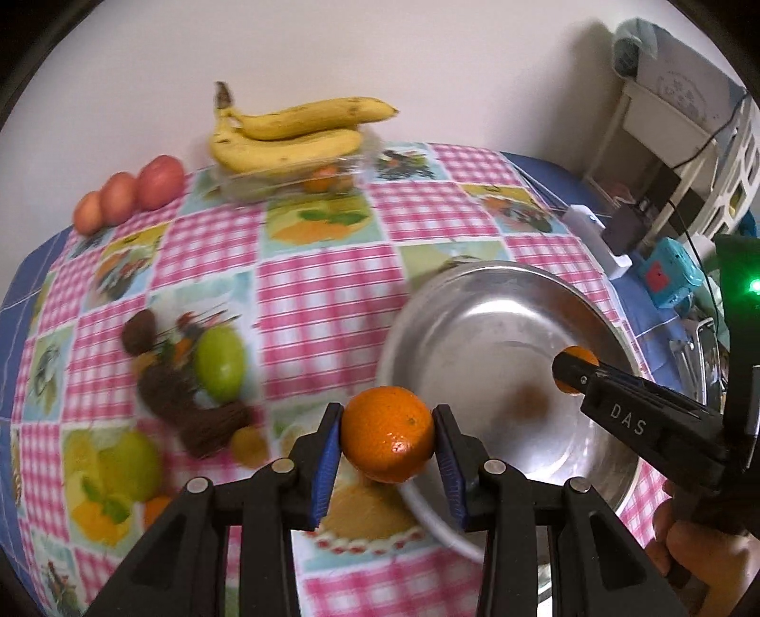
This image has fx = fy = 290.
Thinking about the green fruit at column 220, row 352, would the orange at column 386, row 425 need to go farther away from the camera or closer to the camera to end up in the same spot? Farther
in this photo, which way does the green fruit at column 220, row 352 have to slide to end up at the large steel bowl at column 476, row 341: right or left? Right
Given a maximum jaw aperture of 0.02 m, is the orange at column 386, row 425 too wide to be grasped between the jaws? Yes
